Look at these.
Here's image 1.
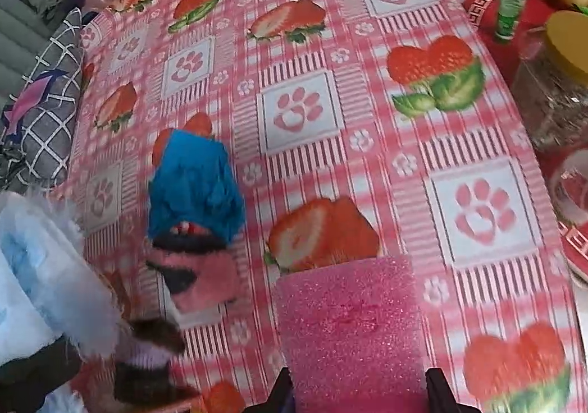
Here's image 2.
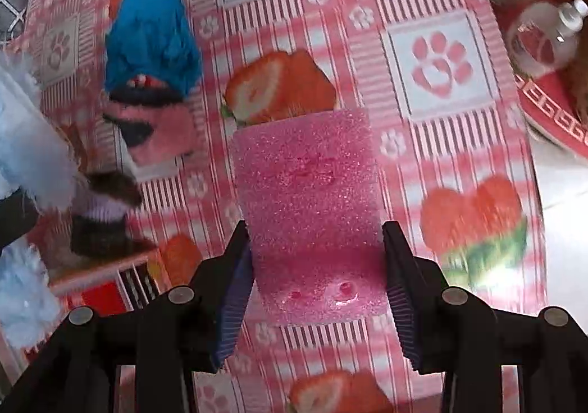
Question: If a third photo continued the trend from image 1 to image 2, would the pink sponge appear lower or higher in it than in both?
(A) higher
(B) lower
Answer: (A)

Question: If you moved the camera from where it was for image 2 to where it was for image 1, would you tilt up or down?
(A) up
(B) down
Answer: (A)

